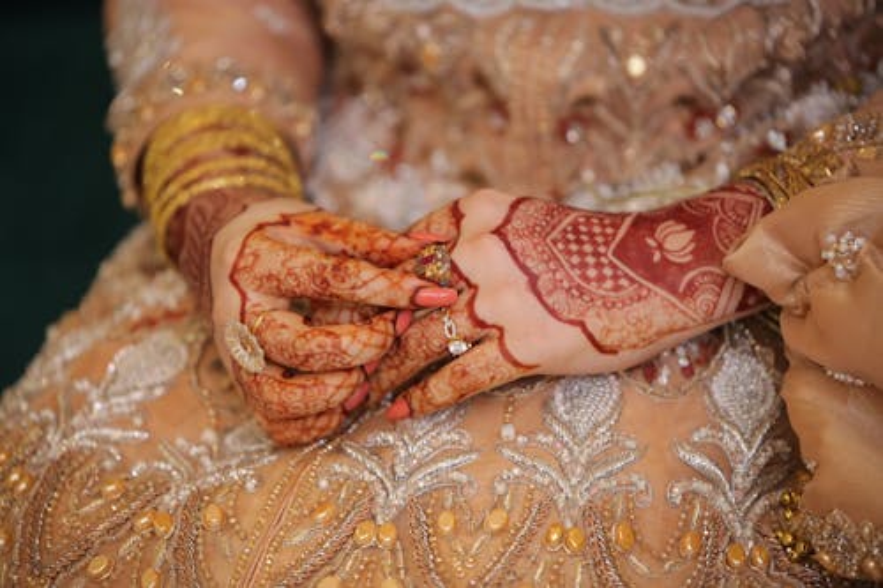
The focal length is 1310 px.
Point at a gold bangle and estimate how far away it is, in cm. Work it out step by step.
Location: (211, 161)
Endpoints: (143, 179), (285, 143)
Size in pixels = √((285 − 143)² + (179 − 143)²) = 146 px
Actual size ≈ 6.3 cm
Depth = focal length × actual size ÷ size in pixels = 1310 × 6.3 ÷ 146 = 56.5 cm
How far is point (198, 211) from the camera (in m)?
0.540
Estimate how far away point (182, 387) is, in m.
0.528
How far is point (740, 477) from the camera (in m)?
0.469
